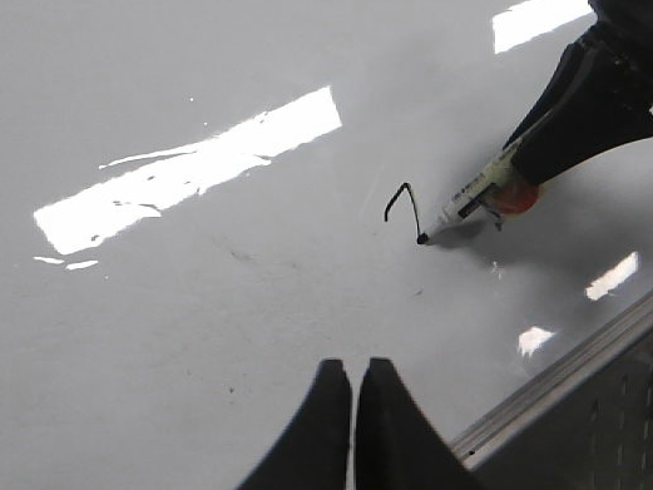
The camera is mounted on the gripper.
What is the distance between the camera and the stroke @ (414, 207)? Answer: about 37.4 centimeters
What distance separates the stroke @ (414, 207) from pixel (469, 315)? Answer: about 7.2 centimeters
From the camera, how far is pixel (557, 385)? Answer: about 35.5 centimeters
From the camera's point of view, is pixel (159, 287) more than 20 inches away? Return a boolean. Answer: false
